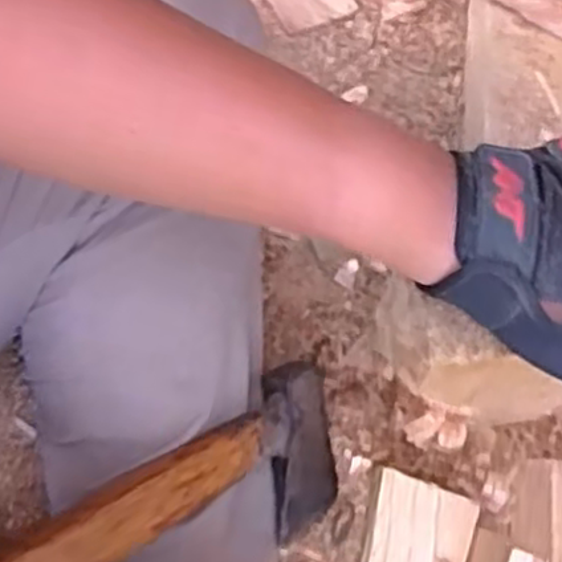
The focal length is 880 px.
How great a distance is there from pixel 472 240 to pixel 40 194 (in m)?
0.27

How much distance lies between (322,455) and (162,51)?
0.35 metres

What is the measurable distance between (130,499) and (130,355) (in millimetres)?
80

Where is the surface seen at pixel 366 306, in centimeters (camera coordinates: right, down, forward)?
(6.0, 1.6, 65.3)

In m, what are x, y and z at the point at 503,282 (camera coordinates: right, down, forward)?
(0.080, -0.001, 0.331)

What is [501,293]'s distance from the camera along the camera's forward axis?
335 mm

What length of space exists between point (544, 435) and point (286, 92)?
38.7cm

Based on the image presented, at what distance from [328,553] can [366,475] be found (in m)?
0.06

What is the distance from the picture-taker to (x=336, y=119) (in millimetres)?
336

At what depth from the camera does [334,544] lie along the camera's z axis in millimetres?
614

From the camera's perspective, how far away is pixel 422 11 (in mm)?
688

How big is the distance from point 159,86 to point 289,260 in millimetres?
334

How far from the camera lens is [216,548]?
1.900ft

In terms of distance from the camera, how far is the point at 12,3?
32.0 centimetres

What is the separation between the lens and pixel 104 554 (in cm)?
48.3

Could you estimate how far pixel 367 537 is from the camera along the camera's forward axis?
2.011ft

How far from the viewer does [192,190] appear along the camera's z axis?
13.80 inches

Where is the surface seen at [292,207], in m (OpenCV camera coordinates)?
(0.004, -0.029, 0.343)
